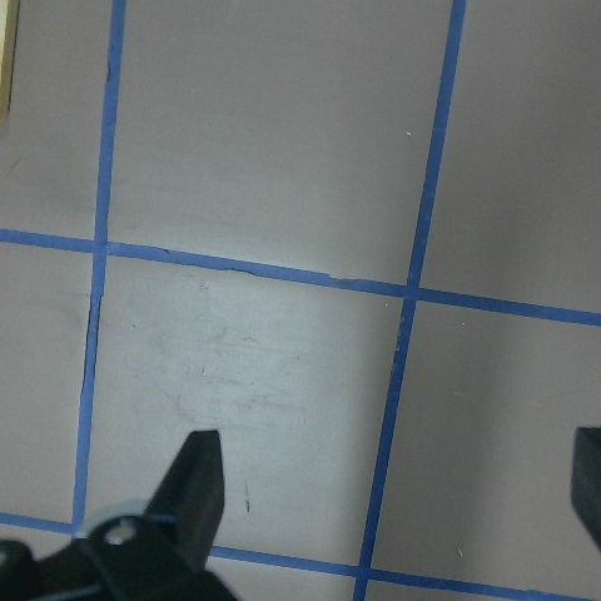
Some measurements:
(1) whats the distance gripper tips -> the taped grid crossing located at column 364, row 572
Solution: 14.8 inches
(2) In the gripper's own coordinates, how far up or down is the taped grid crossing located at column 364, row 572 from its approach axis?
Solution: down 9.9 inches
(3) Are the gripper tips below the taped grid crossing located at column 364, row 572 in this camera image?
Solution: no
